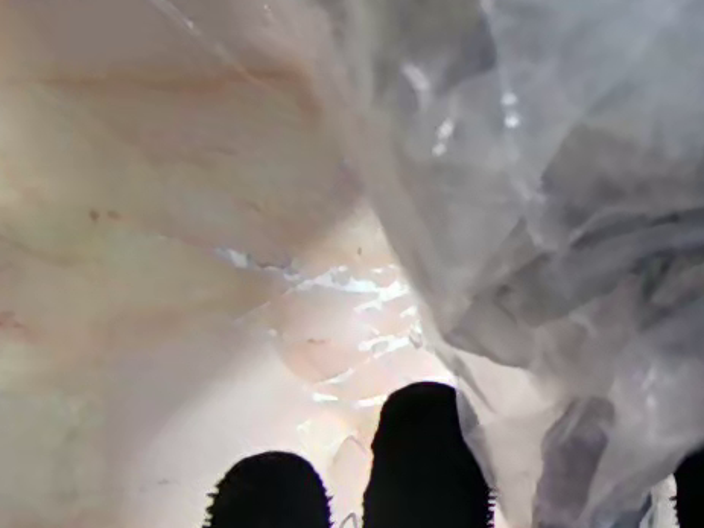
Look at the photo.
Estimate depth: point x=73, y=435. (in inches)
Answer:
8.1 in
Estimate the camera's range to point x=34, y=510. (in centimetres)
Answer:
20.0 cm
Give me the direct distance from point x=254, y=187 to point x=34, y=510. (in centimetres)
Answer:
9.2 cm
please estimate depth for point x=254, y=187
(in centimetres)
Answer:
23.8 cm
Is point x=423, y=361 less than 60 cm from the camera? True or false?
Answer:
true
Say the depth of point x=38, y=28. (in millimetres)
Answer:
189 mm
